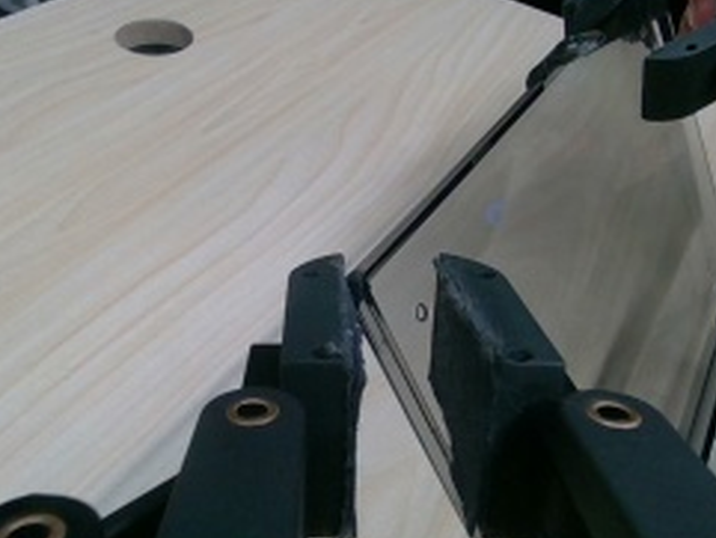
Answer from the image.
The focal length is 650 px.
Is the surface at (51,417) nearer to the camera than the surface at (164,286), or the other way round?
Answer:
the surface at (51,417)
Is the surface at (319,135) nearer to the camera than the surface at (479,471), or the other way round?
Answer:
the surface at (479,471)
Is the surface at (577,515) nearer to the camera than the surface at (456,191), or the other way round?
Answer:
the surface at (577,515)
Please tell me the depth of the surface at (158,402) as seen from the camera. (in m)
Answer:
approx. 0.23 m
